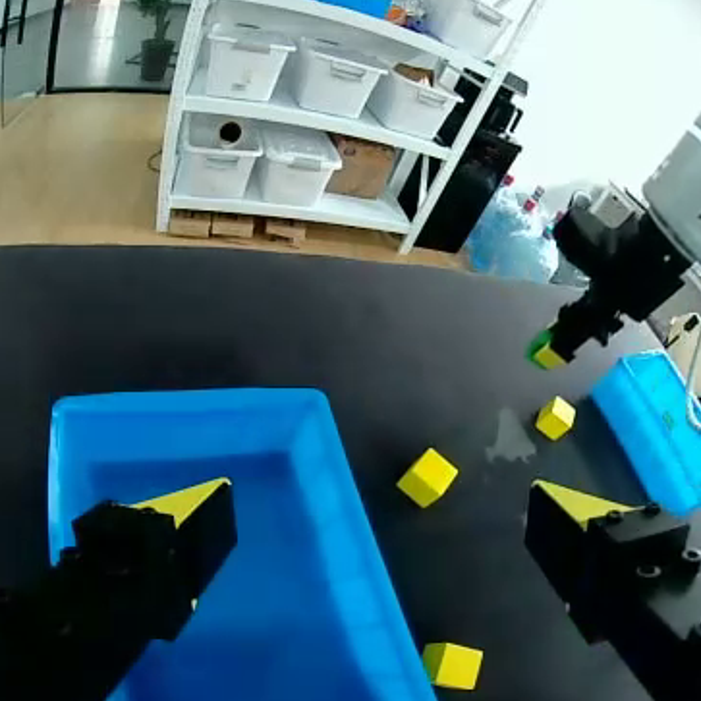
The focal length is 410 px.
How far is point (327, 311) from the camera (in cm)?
40.5
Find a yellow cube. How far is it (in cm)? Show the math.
Position in the image: (431, 474)
Edges: (410, 496), (447, 459)
Span in pixels = √((447 − 410)² + (496 − 459)²) = 52 px
Physical span ≈ 4.1 cm
Distance from the camera = focal length × physical span ÷ span in pixels = 410 × 4.1 ÷ 52 = 32.3 cm
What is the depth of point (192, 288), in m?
0.354
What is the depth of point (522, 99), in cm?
152.4
